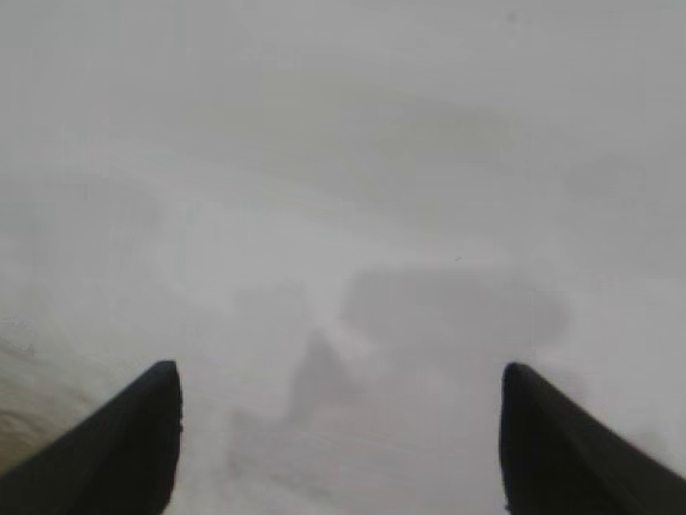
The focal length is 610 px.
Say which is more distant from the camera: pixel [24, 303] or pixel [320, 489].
Pixel [24, 303] is the more distant one.
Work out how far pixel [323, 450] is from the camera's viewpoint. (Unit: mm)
276 mm.
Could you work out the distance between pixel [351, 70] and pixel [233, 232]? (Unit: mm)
Roughly 103 mm in a straight line.
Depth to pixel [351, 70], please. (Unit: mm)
That's 316 mm.
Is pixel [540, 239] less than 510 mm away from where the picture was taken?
Yes
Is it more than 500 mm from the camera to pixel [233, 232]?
No
